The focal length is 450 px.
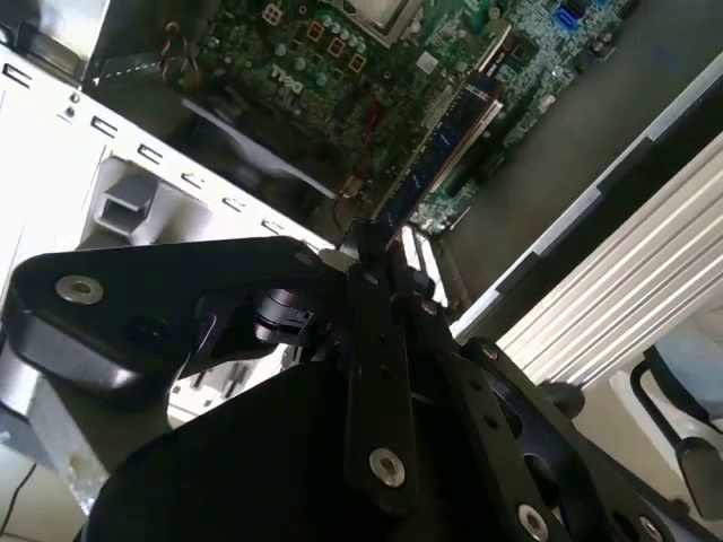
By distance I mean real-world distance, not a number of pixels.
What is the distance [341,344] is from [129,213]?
34.6cm

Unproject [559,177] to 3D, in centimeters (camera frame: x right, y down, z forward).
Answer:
(13.4, -6.2, 29.8)

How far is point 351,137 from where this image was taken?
0.365 meters

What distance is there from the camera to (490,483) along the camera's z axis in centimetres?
6.7

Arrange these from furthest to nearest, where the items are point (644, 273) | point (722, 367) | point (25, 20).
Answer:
point (722, 367) > point (644, 273) > point (25, 20)

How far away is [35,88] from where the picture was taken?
0.196 meters

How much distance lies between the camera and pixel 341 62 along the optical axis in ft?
1.102

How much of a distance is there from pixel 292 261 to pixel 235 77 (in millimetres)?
288

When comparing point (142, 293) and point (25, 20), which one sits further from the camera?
point (25, 20)

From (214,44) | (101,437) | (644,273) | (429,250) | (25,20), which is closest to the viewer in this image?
(101,437)

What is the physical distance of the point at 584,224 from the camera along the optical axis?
0.235 m

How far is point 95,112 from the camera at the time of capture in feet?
0.662

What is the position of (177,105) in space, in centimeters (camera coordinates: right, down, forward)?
(-10.8, -9.8, 26.4)

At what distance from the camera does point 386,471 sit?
6.3 cm

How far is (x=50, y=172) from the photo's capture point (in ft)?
1.276

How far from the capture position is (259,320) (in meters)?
0.103

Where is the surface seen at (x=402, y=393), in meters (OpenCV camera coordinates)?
(0.008, 0.022, 0.079)

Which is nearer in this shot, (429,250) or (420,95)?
(420,95)

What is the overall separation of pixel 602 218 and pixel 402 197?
139 mm

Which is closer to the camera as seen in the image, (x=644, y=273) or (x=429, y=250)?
(x=429, y=250)

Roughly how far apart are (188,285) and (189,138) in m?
0.170

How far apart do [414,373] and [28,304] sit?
74 millimetres

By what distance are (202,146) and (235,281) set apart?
0.536ft
